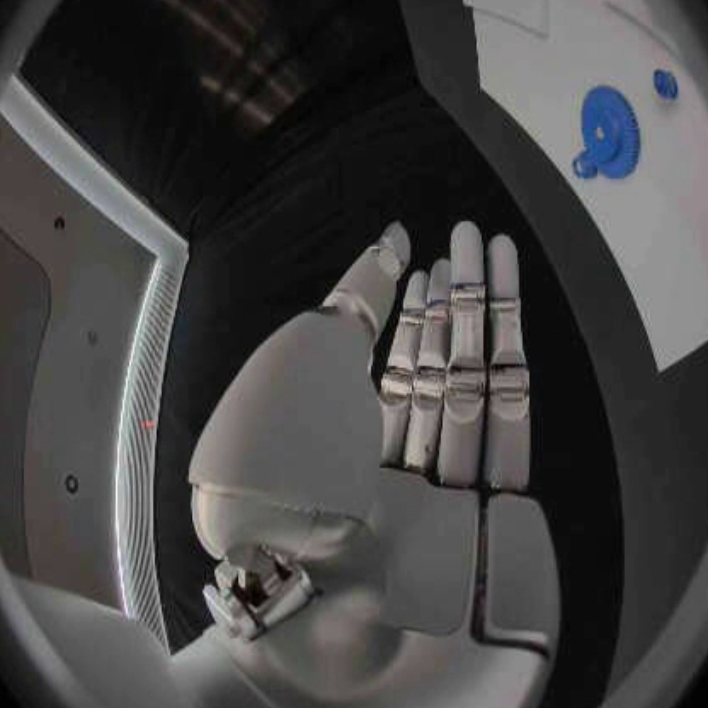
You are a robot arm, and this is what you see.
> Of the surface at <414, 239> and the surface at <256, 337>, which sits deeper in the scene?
the surface at <256, 337>
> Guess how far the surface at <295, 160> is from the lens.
973 millimetres
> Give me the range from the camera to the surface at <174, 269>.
1169 millimetres
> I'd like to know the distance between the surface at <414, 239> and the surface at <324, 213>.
367 millimetres
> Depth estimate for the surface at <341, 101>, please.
912 millimetres
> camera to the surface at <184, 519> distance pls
733 millimetres
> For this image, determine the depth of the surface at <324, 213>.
785 millimetres
